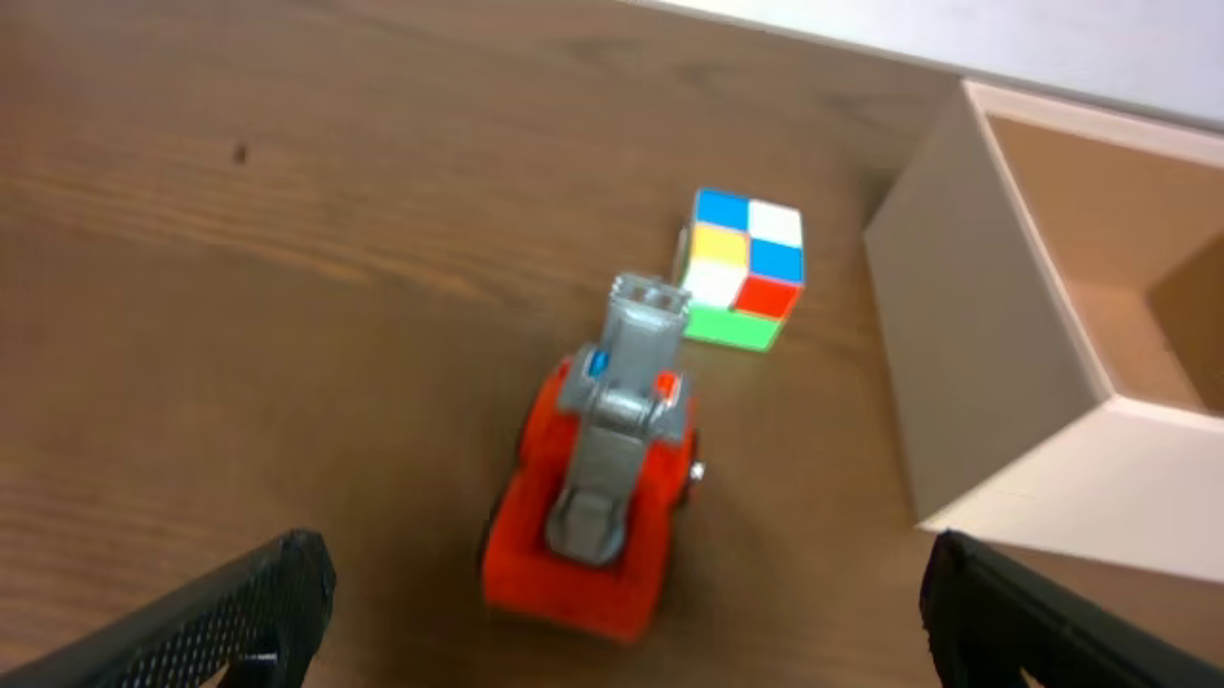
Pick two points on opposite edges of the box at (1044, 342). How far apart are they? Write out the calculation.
Actual size ≈ 21.0 cm
Edge pixels: (1044, 98), (1044, 549)
Apparent size = 549 - 98 = 451 px
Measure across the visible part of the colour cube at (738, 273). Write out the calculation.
Actual size ≈ 6.8 cm
Edge pixels: (724, 343), (755, 199)
Apparent size = √((755 - 724)² + (343 - 199)²) = 147 px
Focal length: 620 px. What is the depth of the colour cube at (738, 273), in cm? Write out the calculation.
Depth = focal length × actual size / apparent size = 620 × 6.8 / 147 = 28.7 cm
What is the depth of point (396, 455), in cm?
23.9
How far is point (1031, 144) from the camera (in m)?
0.30
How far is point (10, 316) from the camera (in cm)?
24.8
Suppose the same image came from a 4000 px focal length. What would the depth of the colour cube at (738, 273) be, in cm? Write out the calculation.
Depth = focal length × actual size / apparent size = 4000 × 6.8 / 147 = 185.0 cm
